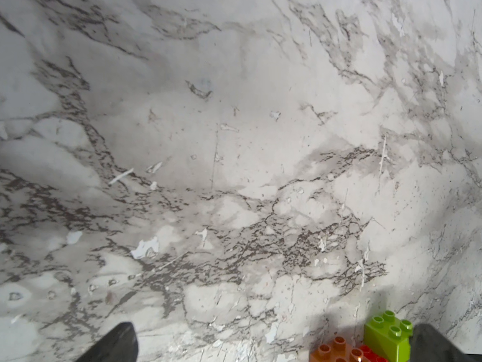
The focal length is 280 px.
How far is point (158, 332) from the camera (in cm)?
14.9
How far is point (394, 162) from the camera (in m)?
0.25
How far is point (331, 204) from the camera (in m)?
0.21
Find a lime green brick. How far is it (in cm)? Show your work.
Pixel: (389, 333)
Edge pixels: (378, 354), (402, 320)
Apparent size = √((402 - 378)² + (354 - 320)²) = 42 px
True size ≈ 3.4 cm
Distance = focal length · true size / apparent size = 280 · 3.4 / 42 = 22.7 cm
